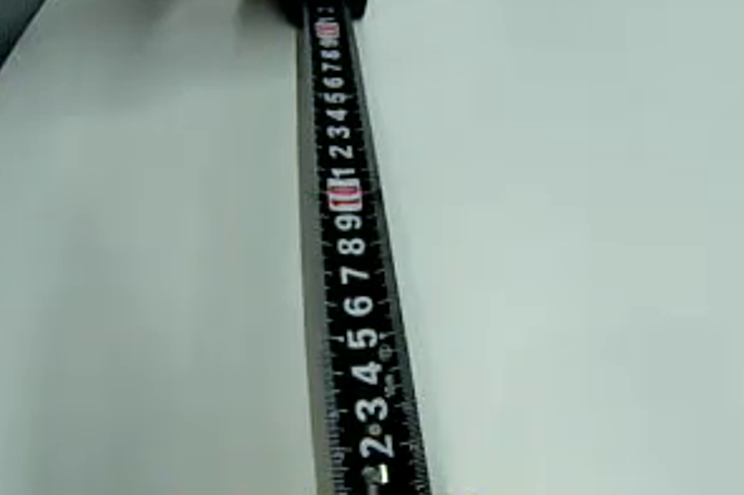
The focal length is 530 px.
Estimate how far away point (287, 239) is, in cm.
17.8
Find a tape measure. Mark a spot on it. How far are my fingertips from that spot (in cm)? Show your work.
Where the fingertips would meet: pixel (408, 484), depth ≈ 12.5 cm
Tape measure: pixel (360, 355), depth ≈ 13.1 cm
Ahead = object depth - fingertip depth = 13.1 - 12.5 = 0.6 cm
Right of the fingertips ≈ -1.2 cm
Down from the fingertips ≈ -3.3 cm
Straight-line distance = √(ahead² + right² + down²) = √(0.6² + (-1.2)² + (-3.3)²) = 3.6 cm
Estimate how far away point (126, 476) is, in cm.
13.3
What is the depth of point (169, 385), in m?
0.15
